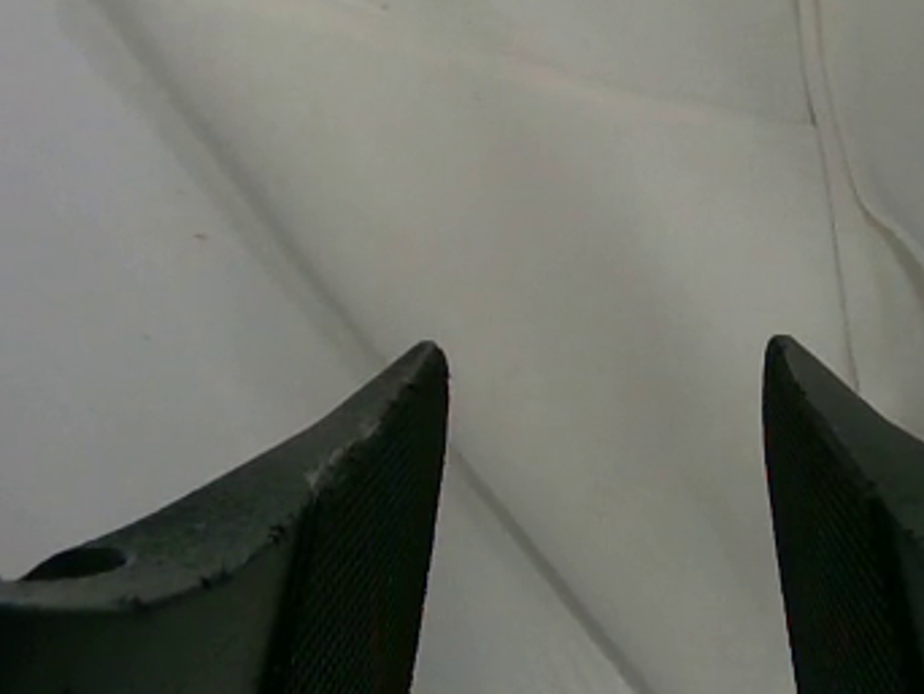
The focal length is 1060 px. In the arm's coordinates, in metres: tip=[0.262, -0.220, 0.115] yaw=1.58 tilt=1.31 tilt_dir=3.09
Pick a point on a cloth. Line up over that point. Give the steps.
Cloth: pixel (587, 36)
Where the gripper would land: (505, 497)
Error right in the image ~ 0.018 m
Error up in the image ~ 0.124 m
Image right, in the arm's axes = (cos(yaw), sin(yaw)) = (cos(1.58), sin(1.58)) = (-0.009, 1.000)
Image up, in the arm's axes = (-sin(yaw), cos(yaw)) = (-1.000, -0.009)
Move = error right * image right + error up * image up = 0.018 * (-0.009, 1.000) + 0.124 * (-1.000, -0.009) = (-0.124, 0.017) m
Goal = tip + move = (0.262, -0.220) + (-0.124, 0.017) = (0.138, -0.203) m
Length of the move = sqrt((-0.124)**2 + 0.017**2) = 0.125 m
Lined up already (within 0.02 m)? 0.125 >= 0.02, so no
